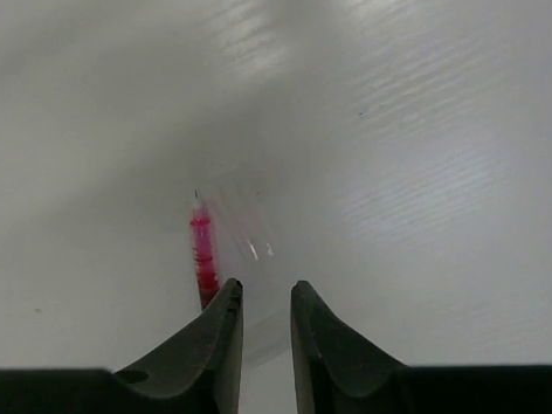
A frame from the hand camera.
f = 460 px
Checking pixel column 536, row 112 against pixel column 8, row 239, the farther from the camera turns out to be pixel column 8, row 239.
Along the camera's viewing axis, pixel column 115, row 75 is 0.180 metres out.
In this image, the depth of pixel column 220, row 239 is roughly 0.204 metres.
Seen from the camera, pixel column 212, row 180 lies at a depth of 0.195 metres.
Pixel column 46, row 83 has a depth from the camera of 0.182 metres.
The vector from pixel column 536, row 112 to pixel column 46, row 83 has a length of 0.194 metres.
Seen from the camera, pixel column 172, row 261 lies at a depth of 0.209 metres.
